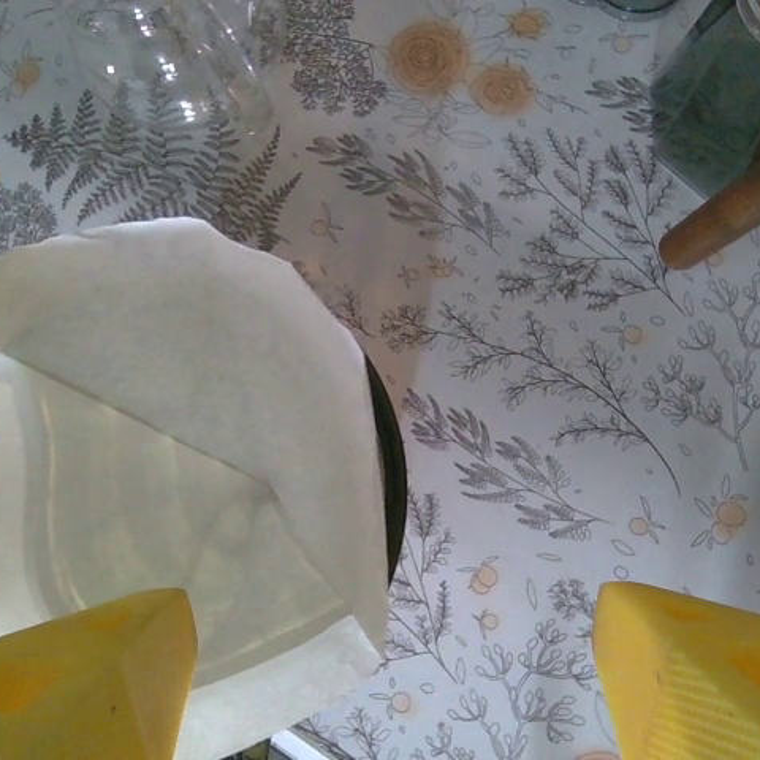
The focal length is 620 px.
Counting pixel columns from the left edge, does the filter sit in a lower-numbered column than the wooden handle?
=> yes
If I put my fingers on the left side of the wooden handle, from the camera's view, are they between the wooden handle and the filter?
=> yes
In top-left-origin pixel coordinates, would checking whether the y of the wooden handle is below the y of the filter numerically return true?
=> yes
